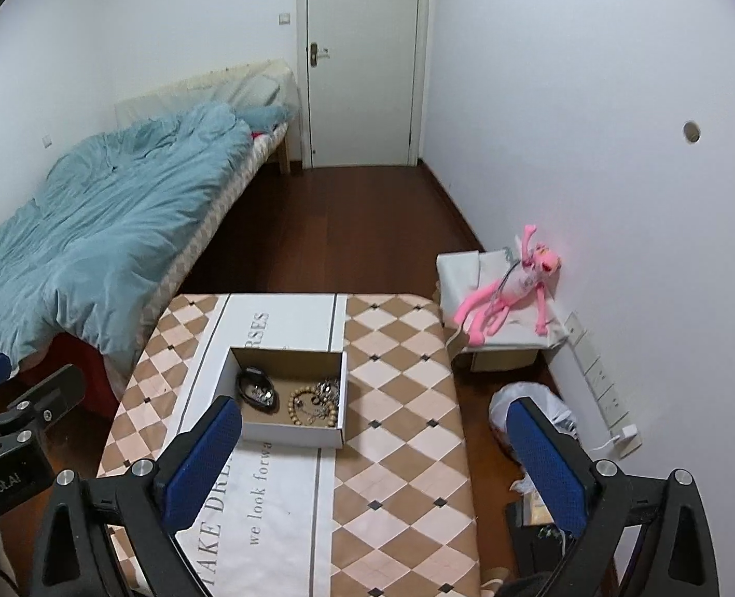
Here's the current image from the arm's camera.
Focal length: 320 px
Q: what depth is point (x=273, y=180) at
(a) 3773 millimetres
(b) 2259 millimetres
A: b
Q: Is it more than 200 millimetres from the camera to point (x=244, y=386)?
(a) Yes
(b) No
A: a
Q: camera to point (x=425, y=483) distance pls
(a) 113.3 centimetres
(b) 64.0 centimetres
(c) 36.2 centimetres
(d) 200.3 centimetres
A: c
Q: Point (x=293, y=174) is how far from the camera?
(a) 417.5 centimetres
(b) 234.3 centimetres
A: b
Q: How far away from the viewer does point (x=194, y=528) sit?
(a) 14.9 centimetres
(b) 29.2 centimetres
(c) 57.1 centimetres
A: b
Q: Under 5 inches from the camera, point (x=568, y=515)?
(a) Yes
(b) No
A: a
